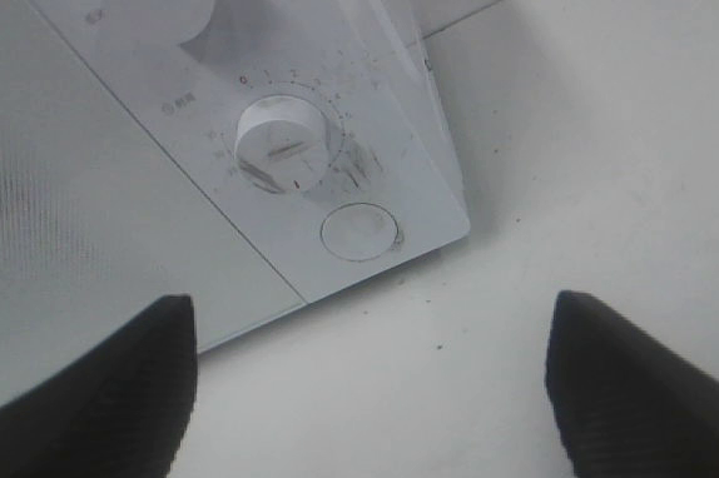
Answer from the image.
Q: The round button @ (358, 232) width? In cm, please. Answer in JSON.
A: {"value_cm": 3.5}
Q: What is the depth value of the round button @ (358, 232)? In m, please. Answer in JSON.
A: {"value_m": 0.288}
